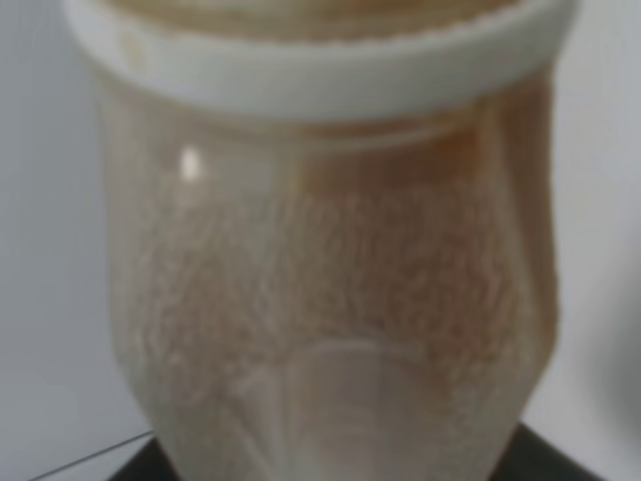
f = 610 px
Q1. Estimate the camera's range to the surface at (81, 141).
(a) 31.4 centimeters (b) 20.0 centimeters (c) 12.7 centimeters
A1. a

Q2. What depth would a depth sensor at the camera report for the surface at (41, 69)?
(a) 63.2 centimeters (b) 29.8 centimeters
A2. b

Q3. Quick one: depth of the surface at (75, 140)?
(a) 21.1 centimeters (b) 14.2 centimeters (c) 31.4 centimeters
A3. c

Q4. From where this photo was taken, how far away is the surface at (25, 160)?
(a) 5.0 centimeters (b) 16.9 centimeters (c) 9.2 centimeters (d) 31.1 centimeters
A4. d

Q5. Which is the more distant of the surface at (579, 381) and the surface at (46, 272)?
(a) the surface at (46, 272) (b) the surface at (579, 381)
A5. a

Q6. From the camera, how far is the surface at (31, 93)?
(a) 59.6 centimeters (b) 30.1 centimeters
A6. b

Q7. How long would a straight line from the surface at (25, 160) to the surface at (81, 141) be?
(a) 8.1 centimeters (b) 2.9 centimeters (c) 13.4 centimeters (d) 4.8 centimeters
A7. b

